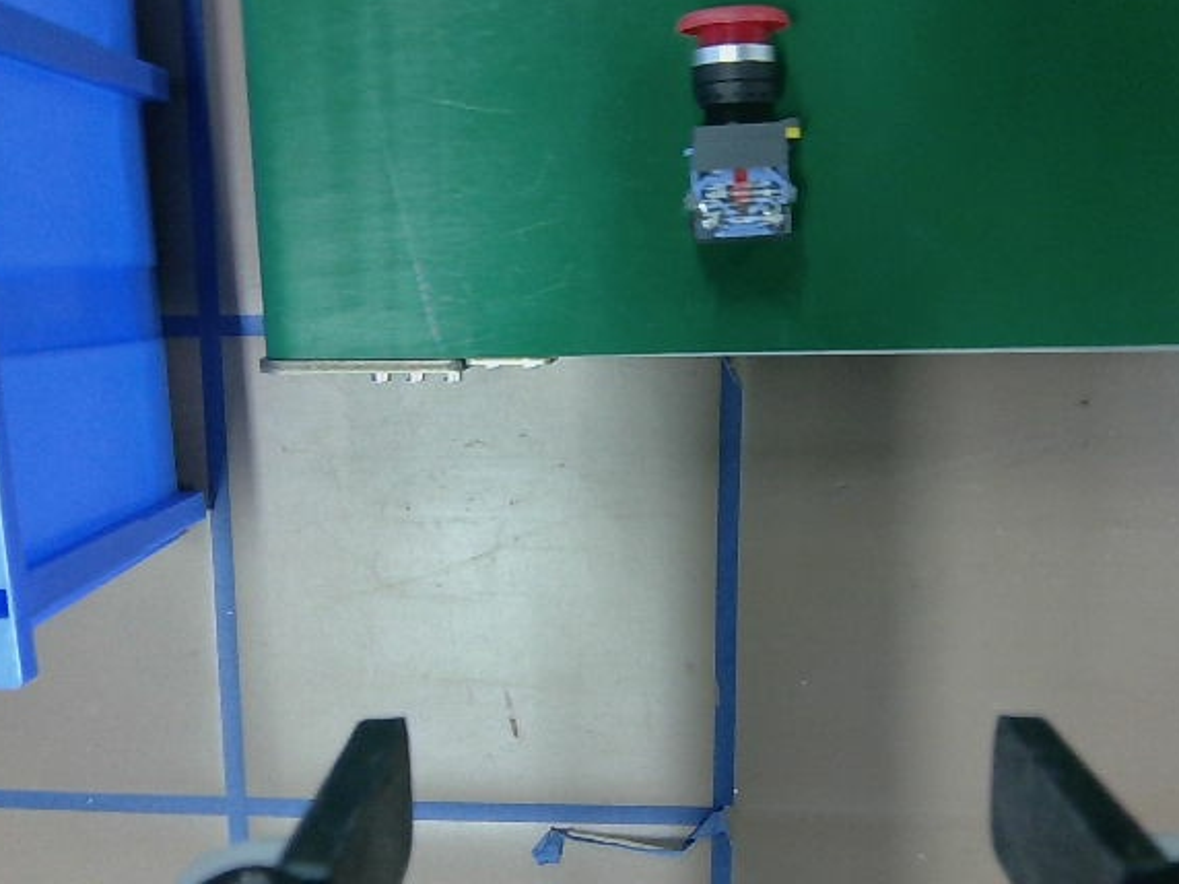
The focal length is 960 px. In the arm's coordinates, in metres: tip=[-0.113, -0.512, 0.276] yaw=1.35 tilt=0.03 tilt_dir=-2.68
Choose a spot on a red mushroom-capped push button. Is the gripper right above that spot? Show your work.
Red mushroom-capped push button: pixel (734, 23)
Going straight down, the gripper lands at: (680, 462)
Error right in the picture: about 0.021 m
Error up in the picture: about 0.172 m
Picture right, in the arm's axes = (cos(yaw), sin(yaw)) = (cos(1.35), sin(1.35)) = (0.219, 0.976)
Picture up, in the arm's axes = (-sin(yaw), cos(yaw)) = (-0.976, 0.219)
Move = error right * picture right + error up * picture up = 0.021 * (0.219, 0.976) + 0.172 * (-0.976, 0.219) = (-0.163, 0.058) m
New position = tip + move = (-0.113, -0.512) + (-0.163, 0.058) = (-0.276, -0.454) m
Length of the move = sqrt((-0.163)^2 + 0.058^2) = 0.173 m
Lined up (within 0.02 m)? 0.173 >= 0.02, so no
